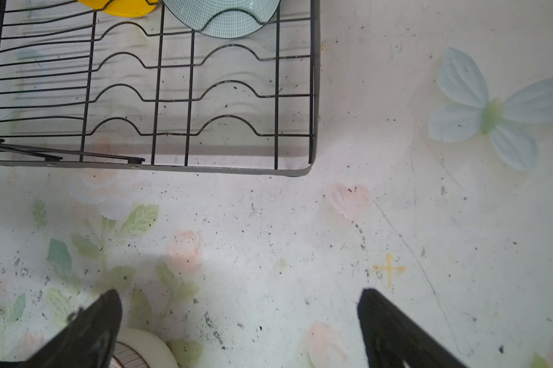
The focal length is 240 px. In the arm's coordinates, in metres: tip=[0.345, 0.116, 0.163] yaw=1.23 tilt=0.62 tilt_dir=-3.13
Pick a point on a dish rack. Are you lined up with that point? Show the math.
Dish rack: pixel (68, 86)
Spot straight below the gripper: (274, 236)
Gap right in the image ~ -0.258 m
Gap up in the image ~ 0.169 m
Image right, in the arm's axes = (cos(yaw), sin(yaw)) = (cos(1.23), sin(1.23)) = (0.334, 0.942)
Image up, in the arm's axes = (-sin(yaw), cos(yaw)) = (-0.942, 0.334)
Move = gap right * image right + gap up * image up = -0.258 * (0.334, 0.942) + 0.169 * (-0.942, 0.334) = (-0.245, -0.187) m
Goal = tip + move = (0.345, 0.116) + (-0.245, -0.187) = (0.100, -0.071) m
Distance to move = sqrt((-0.245)**2 + (-0.187)**2) = 0.308 m
Lined up (within 0.02 m)? 0.308 >= 0.02, so no
